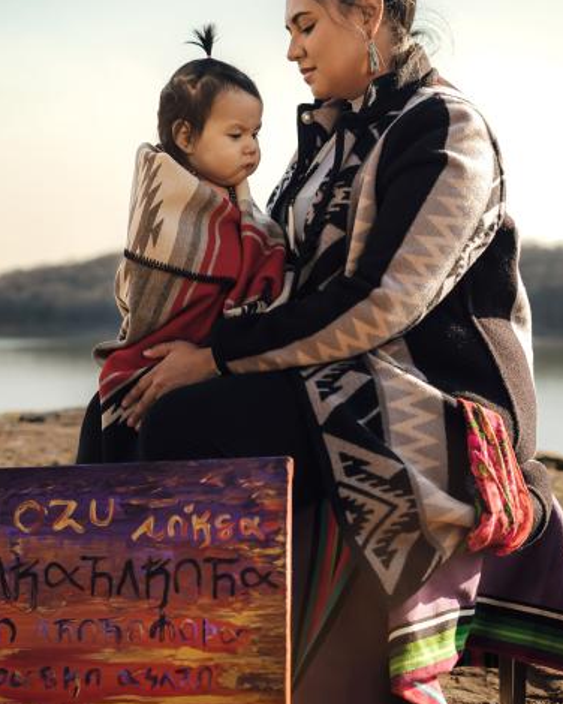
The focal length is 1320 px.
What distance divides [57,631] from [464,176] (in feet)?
4.44

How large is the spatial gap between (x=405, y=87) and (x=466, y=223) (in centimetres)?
46

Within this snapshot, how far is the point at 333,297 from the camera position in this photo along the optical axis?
298 cm

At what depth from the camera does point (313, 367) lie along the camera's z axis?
300 cm

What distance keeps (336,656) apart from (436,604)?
26 cm

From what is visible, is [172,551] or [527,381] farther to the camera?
[527,381]

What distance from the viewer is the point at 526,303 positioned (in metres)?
3.29

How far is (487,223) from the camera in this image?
10.1 ft

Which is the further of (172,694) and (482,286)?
(482,286)

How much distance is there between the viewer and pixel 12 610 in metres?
2.70

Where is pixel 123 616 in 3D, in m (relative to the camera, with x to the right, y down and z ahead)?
(-0.32, 0.54, 2.66)

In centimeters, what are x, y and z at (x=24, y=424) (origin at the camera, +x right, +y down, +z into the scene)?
(-201, 57, 1025)

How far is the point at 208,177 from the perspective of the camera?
11.3 feet

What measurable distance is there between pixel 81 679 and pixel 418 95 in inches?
62.5

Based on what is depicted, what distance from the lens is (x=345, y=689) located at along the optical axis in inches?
117

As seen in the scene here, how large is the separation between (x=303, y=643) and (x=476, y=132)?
1259mm

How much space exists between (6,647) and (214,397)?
70 centimetres

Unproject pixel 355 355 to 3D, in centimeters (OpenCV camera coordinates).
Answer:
(17, 1, 300)

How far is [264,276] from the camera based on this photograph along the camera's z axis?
3221mm

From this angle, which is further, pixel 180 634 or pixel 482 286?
pixel 482 286

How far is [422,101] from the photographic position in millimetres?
3144
